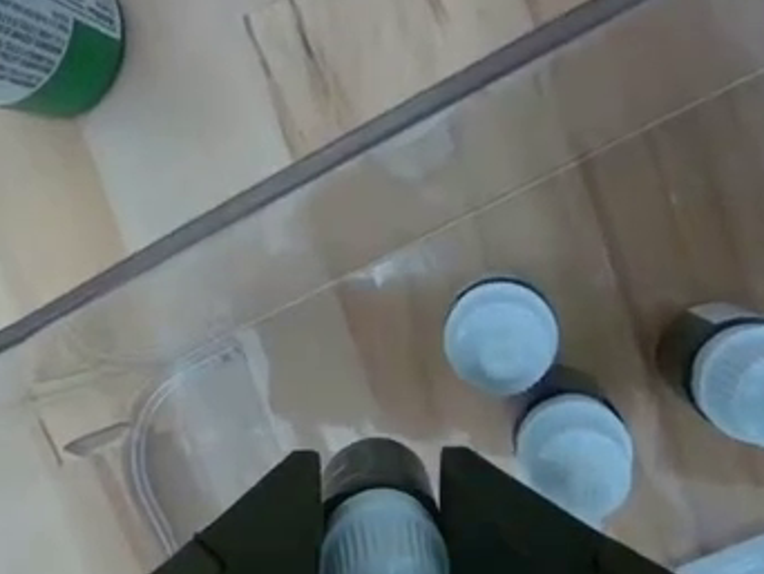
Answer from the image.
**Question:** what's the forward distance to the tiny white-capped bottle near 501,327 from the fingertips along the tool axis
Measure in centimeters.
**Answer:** For the fingertips to be even with the tiny white-capped bottle near 501,327, the arm must advance 0.8 cm.

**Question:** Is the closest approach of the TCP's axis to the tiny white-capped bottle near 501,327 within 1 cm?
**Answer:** no

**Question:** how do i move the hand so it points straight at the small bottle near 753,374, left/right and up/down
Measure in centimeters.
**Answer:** For the TCP to aim directly at the small bottle near 753,374, the required in-plane correction is 5.2 cm right and 1.8 cm up.

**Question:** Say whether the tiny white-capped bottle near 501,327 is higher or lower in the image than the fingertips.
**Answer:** The tiny white-capped bottle near 501,327 is higher in the image.

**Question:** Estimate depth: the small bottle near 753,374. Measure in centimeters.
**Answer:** The distance from the camera to the small bottle near 753,374 is 10.2 cm.

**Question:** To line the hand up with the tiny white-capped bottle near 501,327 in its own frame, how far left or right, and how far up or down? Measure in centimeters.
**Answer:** The in-plane displacement from the gripper axis to the tiny white-capped bottle near 501,327 amounts to 1.7 cm right and 2.3 cm up.

